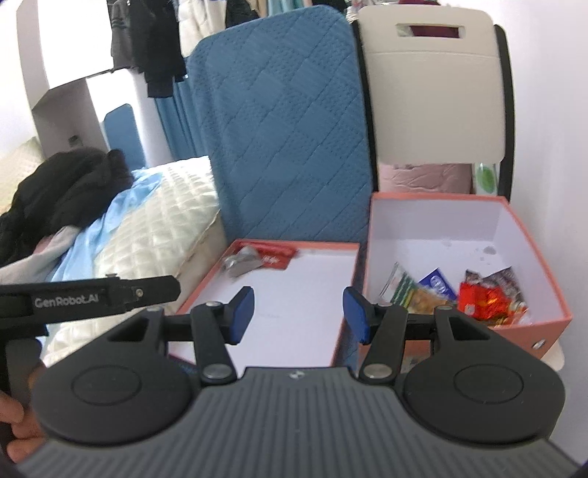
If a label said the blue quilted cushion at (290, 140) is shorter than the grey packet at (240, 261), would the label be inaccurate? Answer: Yes.
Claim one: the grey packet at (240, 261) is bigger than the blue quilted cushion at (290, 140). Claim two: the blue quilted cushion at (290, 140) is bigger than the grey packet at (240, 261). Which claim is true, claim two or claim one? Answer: Claim two.
